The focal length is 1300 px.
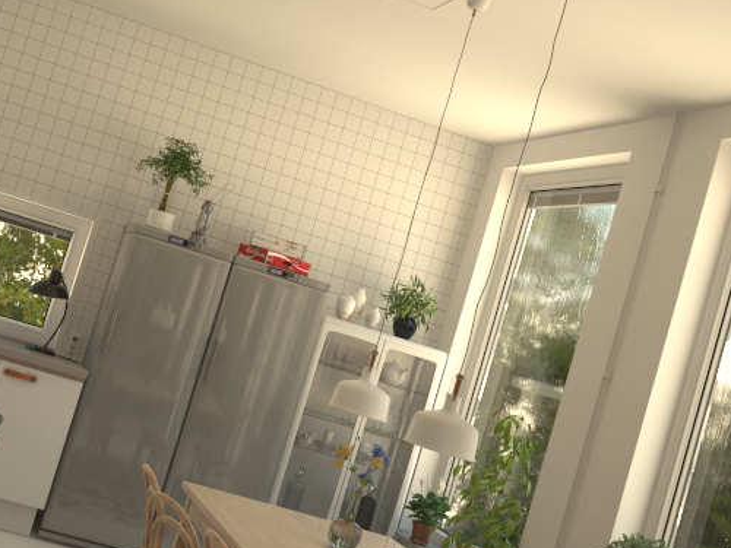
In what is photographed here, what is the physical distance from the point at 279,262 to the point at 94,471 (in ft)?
4.99

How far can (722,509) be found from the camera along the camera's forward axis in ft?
16.8

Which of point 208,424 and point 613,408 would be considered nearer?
point 613,408

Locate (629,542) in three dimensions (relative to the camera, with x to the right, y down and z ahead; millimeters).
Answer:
(1031, 1054, 5218)

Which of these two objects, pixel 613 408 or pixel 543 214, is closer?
pixel 613 408

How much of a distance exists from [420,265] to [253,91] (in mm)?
1464

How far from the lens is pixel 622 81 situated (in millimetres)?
5707

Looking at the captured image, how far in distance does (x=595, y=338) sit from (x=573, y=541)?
3.12ft

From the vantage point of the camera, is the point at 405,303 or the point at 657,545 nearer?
the point at 657,545

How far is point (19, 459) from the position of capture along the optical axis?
6727mm

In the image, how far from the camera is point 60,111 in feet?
23.9

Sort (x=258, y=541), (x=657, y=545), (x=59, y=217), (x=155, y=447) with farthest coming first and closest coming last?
(x=59, y=217) > (x=155, y=447) > (x=657, y=545) > (x=258, y=541)

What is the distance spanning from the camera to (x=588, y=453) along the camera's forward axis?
19.2 ft

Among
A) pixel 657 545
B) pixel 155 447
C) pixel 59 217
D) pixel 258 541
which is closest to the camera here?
pixel 258 541

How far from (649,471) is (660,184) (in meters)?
1.29

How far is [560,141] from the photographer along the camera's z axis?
7155mm

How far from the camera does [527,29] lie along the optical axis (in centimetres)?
534

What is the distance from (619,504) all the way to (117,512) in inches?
110

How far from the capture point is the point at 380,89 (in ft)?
24.1

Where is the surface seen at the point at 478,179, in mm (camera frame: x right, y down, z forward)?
(694, -587, 8035)

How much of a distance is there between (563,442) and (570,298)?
1016 mm

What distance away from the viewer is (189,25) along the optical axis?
7083 mm

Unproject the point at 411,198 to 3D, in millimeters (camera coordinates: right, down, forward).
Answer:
(277, -463, 7912)
